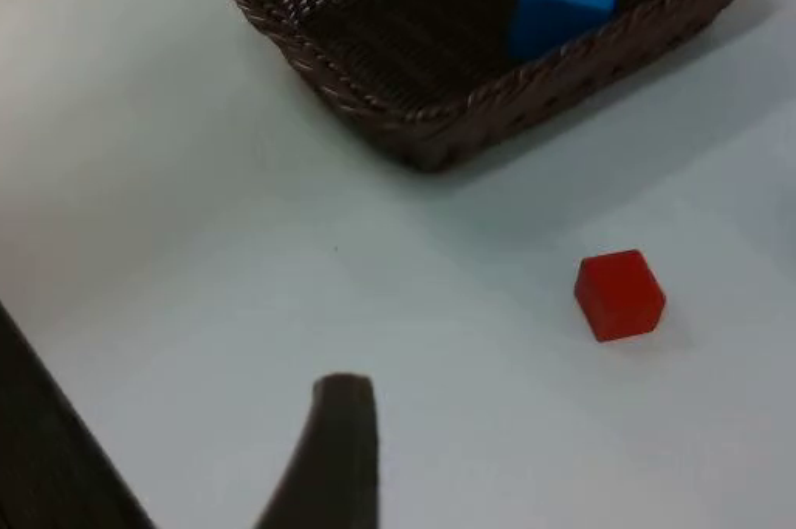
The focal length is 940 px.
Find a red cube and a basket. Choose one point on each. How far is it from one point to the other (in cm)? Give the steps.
Red cube: at (618, 293), depth ≈ 43.2 cm
Basket: at (316, 65), depth ≈ 49.4 cm
Gap across the image ≈ 17.6 cm
Depth gap = 49.4 - 43.2 = 6.2 cm
Distance = sqrt(gap across the image^2 + depth gap^2) = sqrt(17.6^2 + 6.2^2) = 18.7 cm
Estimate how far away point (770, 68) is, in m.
0.565
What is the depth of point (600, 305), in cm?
43.7
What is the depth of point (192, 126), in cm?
55.7
